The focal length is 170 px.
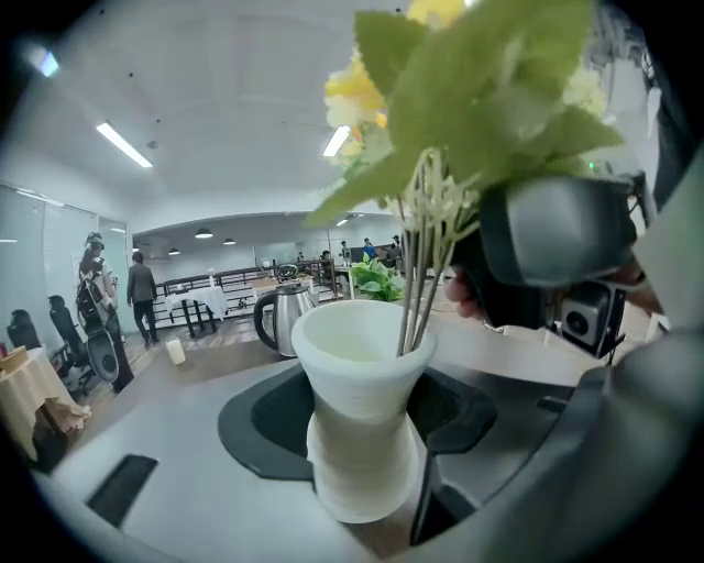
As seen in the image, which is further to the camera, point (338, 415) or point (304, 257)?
point (304, 257)

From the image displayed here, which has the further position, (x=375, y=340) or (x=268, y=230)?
(x=268, y=230)

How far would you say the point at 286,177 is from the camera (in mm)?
2964

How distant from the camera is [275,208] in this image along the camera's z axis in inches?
118.37

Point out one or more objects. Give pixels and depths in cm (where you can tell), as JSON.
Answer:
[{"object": "green stems", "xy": [419, 264]}, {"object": "white vase", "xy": [358, 418], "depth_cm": 6.5}]

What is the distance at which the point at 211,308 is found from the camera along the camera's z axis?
2.091m

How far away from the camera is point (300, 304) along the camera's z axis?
1.497 feet

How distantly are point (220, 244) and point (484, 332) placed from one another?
17.523ft

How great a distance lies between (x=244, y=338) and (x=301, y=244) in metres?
3.129

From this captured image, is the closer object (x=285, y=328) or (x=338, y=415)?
(x=338, y=415)

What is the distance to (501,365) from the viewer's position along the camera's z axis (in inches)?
11.88

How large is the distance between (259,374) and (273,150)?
392.1cm

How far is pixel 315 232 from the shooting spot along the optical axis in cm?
468.6

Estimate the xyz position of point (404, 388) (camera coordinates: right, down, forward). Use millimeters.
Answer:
(20, 46, 61)

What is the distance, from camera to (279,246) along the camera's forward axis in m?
4.384

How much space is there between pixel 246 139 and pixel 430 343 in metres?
4.035

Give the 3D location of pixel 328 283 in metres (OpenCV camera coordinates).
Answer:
(-0.777, 0.108, 4.557)

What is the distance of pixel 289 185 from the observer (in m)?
3.035
